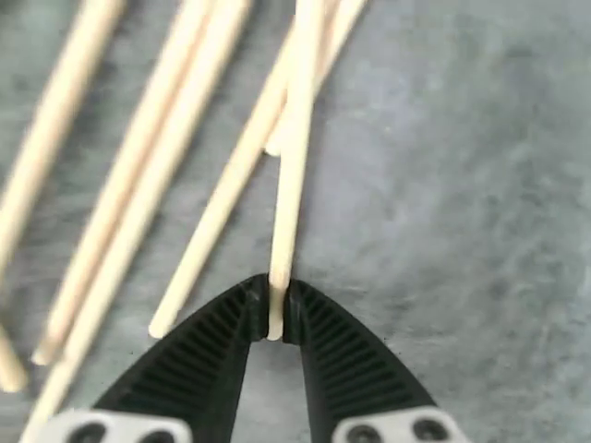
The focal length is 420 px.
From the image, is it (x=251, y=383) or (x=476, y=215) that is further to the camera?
(x=251, y=383)

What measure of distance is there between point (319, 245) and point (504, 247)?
5.5cm

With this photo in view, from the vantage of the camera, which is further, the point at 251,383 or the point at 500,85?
the point at 251,383

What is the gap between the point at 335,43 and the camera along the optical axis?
99mm

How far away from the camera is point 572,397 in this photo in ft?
0.49

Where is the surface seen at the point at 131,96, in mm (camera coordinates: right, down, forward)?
(-42, -31, 102)

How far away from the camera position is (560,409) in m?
0.15

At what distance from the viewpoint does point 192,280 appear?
0.12 meters

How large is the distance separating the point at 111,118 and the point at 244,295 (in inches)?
2.24

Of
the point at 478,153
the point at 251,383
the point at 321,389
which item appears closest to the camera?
the point at 321,389

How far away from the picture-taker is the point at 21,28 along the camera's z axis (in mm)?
93

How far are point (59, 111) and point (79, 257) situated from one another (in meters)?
0.04

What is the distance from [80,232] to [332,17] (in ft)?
0.28

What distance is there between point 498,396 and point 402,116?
10.6 cm

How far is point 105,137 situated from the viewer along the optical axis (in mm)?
105

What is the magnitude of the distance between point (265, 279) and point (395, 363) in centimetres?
4.7

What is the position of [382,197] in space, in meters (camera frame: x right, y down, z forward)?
(0.022, -0.007, 0.115)

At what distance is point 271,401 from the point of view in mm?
145

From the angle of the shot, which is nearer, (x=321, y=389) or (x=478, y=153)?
(x=321, y=389)

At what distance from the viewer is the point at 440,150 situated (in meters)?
0.11

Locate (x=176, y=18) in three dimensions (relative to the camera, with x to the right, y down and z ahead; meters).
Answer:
(-0.029, -0.047, 0.096)

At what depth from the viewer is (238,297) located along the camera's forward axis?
0.373 feet

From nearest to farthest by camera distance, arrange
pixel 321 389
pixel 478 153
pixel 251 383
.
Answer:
pixel 321 389
pixel 478 153
pixel 251 383
